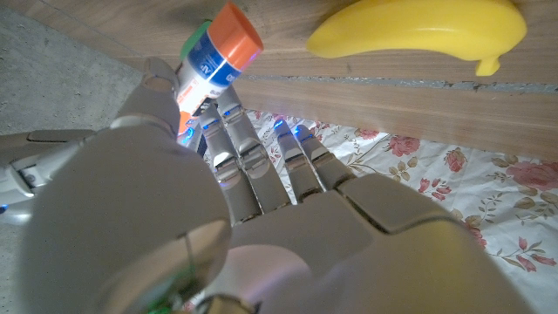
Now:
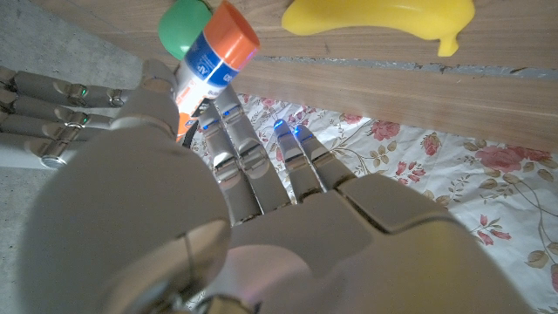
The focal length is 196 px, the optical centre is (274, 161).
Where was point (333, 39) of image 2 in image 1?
[356, 59]
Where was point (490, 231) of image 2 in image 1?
[531, 256]
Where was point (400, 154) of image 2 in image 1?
[422, 171]
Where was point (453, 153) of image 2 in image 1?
[481, 170]
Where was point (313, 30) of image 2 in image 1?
[341, 53]
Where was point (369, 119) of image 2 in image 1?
[386, 134]
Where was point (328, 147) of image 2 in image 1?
[343, 163]
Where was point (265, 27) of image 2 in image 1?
[285, 49]
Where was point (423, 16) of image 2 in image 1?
[468, 37]
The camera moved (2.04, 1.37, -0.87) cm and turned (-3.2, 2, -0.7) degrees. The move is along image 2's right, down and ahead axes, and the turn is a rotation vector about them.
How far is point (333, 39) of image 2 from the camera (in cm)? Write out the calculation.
In image 1: (356, 59)
Lens distortion: small, but non-square pixels can throw off triangulation
Depth by eye ≈ 24.7 cm
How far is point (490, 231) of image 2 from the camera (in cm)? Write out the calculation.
In image 1: (531, 256)
Lens distortion: small, but non-square pixels can throw off triangulation
Depth by eye ≈ 35.9 cm
